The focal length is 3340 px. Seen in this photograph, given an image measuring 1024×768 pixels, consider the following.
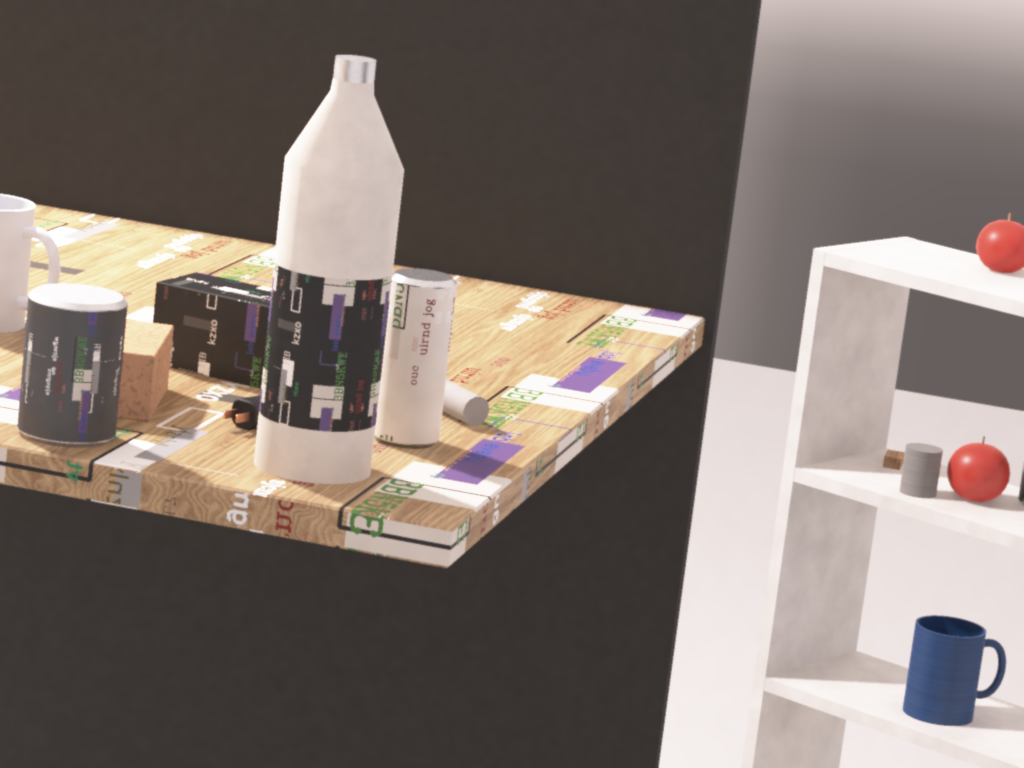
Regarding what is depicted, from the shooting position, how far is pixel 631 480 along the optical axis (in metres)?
3.280

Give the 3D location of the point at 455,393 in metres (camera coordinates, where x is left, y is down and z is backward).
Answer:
(0.046, 0.008, -2.700)

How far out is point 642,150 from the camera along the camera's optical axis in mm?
3213

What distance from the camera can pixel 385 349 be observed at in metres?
2.591

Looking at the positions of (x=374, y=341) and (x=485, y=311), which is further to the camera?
(x=485, y=311)

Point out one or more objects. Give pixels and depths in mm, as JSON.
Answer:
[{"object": "bottle", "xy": [331, 288], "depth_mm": 2434}, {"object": "mug", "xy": [19, 259], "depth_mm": 2815}]

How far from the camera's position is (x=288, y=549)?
11.116 feet

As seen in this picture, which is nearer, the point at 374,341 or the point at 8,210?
the point at 374,341

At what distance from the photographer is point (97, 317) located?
2.463 m

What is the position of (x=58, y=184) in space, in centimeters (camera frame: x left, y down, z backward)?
(45.9, -20.2, -337.7)

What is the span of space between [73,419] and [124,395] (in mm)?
110

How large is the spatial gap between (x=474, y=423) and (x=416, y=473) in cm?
17.1

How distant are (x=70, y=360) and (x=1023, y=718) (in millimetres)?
1882

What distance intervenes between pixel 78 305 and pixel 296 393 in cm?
17.3

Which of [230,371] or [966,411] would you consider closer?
[230,371]

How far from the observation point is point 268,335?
247.4 cm

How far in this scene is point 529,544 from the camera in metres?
3.320

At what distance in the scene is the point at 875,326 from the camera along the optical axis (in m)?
4.082
